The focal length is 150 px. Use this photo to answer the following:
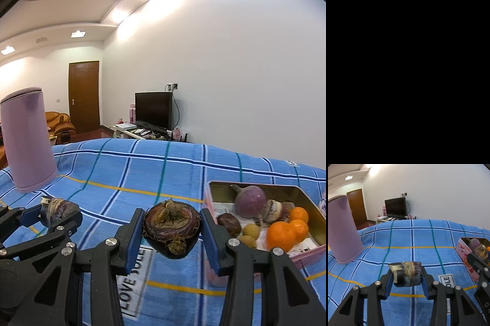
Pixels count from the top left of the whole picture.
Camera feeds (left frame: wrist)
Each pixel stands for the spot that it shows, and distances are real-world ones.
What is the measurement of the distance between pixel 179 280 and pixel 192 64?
173.9cm

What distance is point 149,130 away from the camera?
198.0 centimetres

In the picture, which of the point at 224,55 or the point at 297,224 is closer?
the point at 297,224

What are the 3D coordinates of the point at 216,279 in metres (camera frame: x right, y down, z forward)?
(0.053, 0.116, 0.115)

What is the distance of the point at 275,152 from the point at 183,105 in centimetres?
108.1

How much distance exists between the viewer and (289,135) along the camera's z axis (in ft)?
2.765

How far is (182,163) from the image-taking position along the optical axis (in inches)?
12.06

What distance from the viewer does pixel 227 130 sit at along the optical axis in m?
1.296

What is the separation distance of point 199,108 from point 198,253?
1.519 m

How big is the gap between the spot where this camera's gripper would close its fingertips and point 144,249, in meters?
0.081

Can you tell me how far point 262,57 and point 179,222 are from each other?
4.525 feet

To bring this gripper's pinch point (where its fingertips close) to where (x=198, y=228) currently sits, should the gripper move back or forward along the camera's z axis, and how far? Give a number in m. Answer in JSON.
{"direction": "back", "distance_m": 0.028}

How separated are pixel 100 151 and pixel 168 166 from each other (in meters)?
0.171

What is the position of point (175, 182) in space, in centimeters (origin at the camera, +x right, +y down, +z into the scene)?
(2.3, 3.8, 28.8)

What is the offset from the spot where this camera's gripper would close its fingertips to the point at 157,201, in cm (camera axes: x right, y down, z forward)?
(-1.8, 2.0, 13.1)

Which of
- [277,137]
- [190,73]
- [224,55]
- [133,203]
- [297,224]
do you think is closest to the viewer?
[297,224]

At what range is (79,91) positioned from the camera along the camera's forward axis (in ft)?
11.254

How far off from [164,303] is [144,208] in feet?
0.502

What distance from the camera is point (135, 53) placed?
2138mm

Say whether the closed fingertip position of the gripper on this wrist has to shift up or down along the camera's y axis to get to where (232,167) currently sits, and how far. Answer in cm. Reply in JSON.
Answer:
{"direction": "up", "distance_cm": 3.7}

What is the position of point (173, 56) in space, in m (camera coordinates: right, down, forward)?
(0.109, -1.290, 1.543)

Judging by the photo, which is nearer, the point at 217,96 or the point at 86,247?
the point at 86,247

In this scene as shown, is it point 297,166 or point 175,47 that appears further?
point 175,47

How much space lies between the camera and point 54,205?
0.128 m

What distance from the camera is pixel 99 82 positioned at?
3.700 m

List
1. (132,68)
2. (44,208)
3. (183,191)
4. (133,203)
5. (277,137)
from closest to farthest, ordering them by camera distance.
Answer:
(44,208), (133,203), (183,191), (277,137), (132,68)

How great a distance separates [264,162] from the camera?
28.8 cm
